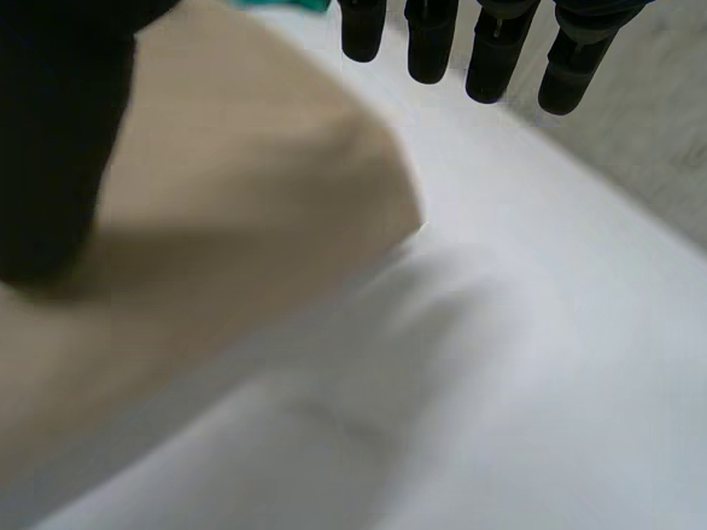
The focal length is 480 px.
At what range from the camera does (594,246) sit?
0.38m

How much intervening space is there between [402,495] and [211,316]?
88 mm

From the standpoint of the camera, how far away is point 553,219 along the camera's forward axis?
1.256 feet

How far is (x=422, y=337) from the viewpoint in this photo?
8.34 inches

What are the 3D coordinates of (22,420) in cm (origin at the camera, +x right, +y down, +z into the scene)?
(-8.6, 4.1, 12.1)

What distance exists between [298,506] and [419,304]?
0.373 ft

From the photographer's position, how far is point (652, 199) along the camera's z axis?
52.9 cm

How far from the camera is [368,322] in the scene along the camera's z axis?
0.672 ft

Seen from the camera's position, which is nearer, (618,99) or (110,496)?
(110,496)

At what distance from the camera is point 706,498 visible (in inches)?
8.41

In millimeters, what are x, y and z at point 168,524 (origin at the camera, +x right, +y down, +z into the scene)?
(-47, 66, 120)

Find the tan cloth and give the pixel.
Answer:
(235, 213)

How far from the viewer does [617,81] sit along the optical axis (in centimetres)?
52.8

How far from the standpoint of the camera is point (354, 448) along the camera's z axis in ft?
0.52

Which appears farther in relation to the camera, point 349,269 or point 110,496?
point 349,269

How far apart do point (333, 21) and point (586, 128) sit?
1.060 ft

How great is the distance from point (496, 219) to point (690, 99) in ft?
1.04

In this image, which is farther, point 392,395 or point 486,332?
point 486,332
